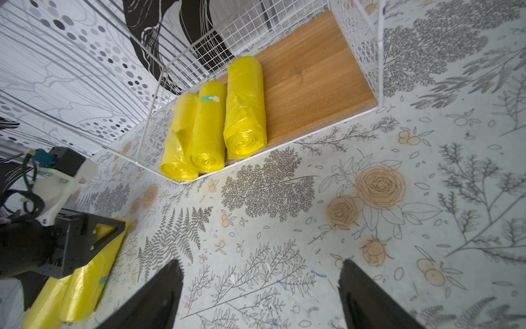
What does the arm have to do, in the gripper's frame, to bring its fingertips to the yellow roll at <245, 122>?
0.019 meters left, 0.032 meters up, 0.151 meters forward.
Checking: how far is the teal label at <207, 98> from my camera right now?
0.277 meters.
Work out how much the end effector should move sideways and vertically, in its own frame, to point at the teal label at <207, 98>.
0.082 meters left, 0.047 meters up.
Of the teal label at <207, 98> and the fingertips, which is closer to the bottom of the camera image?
The fingertips.
